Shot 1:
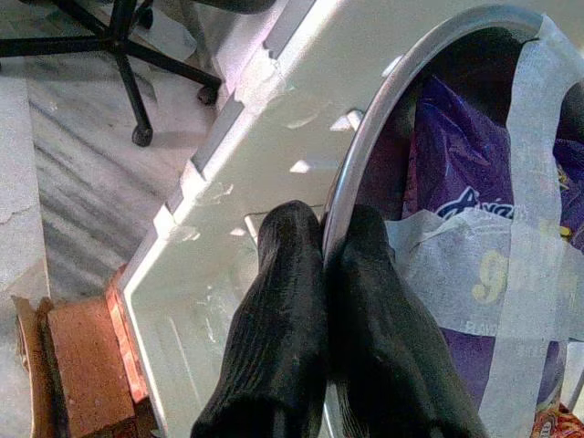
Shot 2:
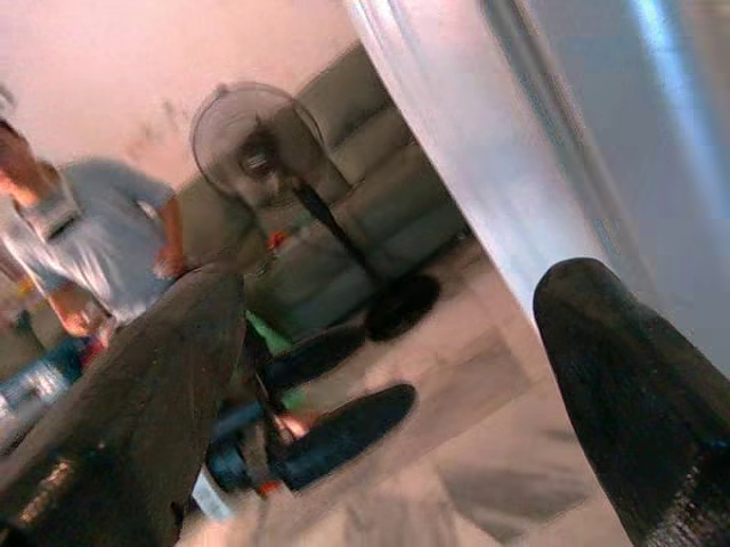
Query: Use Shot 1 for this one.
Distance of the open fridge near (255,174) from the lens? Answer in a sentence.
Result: The z-distance from the camera to the open fridge near (255,174) is 12.9 inches.
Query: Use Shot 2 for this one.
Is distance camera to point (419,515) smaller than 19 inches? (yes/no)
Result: no
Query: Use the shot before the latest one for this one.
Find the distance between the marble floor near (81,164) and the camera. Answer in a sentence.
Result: Measured from the camera, the marble floor near (81,164) is 32.9 inches away.
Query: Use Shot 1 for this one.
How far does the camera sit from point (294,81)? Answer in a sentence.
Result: The distance between the lens and point (294,81) is 9.4 inches.
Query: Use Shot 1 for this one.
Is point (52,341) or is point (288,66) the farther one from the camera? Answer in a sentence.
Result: For point (52,341) versus point (288,66), the deeper object is point (52,341).
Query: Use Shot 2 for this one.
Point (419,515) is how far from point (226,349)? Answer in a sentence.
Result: Point (226,349) and point (419,515) sit about 41.3 inches from each other.
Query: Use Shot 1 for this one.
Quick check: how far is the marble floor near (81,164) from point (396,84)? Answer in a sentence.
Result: The estimated distance from point (396,84) to the marble floor near (81,164) is 35.7 inches.
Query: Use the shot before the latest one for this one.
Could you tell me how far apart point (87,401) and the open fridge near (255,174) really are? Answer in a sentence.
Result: Point (87,401) and the open fridge near (255,174) sit about 19.9 inches from each other.
